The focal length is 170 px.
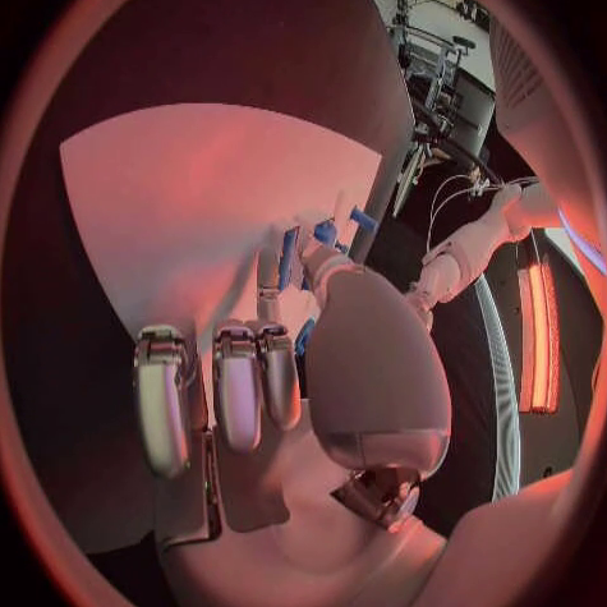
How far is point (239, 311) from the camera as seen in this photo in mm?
146

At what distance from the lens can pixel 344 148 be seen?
15.8 centimetres

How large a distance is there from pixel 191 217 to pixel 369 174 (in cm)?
29.9

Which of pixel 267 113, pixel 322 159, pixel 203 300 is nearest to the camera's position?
pixel 267 113

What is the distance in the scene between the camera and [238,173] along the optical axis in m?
0.084

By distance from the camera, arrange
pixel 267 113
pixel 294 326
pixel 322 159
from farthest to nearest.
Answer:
1. pixel 294 326
2. pixel 322 159
3. pixel 267 113

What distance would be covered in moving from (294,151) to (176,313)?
0.401 feet

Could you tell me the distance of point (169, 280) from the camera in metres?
0.078

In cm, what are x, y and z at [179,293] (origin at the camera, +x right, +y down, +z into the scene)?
(-7.4, -0.5, 8.7)

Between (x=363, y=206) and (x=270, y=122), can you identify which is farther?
(x=363, y=206)

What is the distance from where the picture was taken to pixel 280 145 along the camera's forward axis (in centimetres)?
9.6

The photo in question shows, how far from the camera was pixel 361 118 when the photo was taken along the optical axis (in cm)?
15.2

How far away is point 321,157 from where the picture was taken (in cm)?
13.7

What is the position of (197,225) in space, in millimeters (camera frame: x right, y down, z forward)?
(-57, -34, 79)

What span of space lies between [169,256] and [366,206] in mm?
366

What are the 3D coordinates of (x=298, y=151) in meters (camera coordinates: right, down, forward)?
(-0.003, -0.093, 0.112)

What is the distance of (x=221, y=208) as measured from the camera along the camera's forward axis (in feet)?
0.285

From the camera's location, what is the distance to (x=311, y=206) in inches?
6.39

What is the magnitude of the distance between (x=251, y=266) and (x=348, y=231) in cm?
21.8

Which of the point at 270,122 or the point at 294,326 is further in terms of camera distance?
the point at 294,326

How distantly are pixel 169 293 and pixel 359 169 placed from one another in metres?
0.260

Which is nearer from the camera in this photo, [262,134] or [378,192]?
[262,134]

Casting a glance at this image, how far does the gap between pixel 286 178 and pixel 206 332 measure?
0.114 meters
